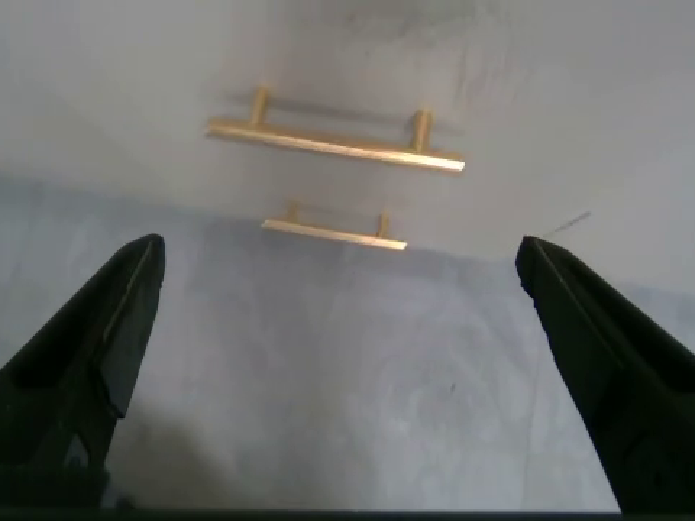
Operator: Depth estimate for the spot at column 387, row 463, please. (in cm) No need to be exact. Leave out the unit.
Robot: 65
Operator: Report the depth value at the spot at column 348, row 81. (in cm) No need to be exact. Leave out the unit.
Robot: 28
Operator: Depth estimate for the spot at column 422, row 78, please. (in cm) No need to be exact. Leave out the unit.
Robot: 27
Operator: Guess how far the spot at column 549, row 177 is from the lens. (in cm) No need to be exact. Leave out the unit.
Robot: 36
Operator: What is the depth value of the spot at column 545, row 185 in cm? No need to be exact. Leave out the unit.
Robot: 38
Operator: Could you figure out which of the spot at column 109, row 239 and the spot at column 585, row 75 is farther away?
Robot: spot at column 109, row 239
